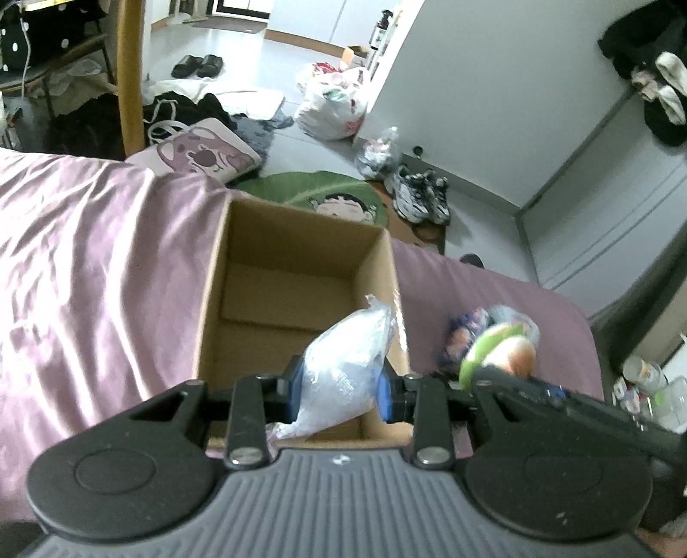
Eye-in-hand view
Question: Tell me the distance from the viewpoint to the surface at (x=331, y=504).
Answer: approx. 4.7 cm

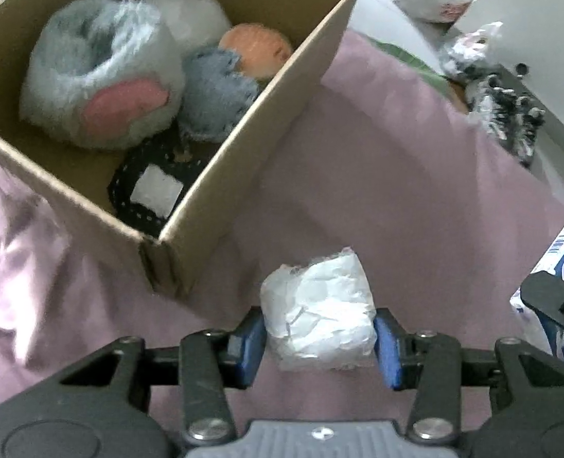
Question: Tell me the distance from the viewpoint to the surface at (x=458, y=235).
Answer: approx. 24.9 cm

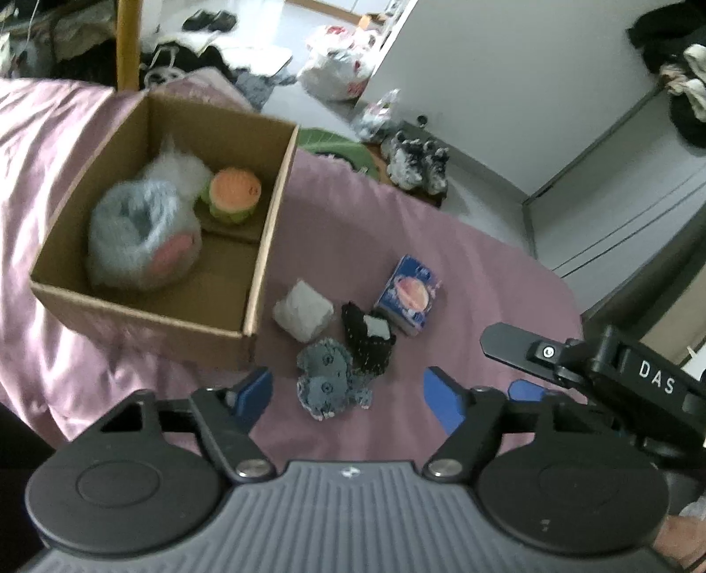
Question: Tell me the distance from the viewpoint to the surface at (x=236, y=176).
Answer: approx. 27.2 cm

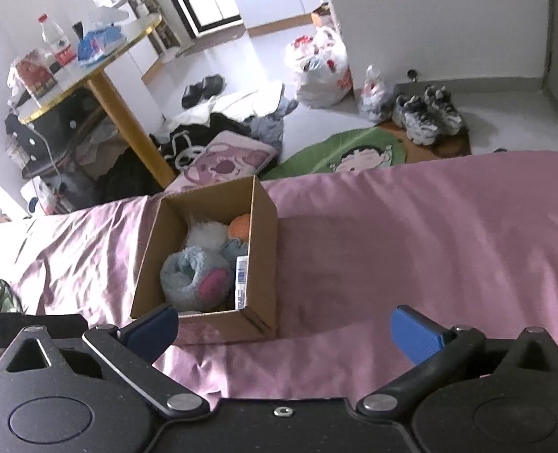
Question: Tell me the distance from the viewpoint to the surface at (x=116, y=2).
Answer: approx. 202.0 cm

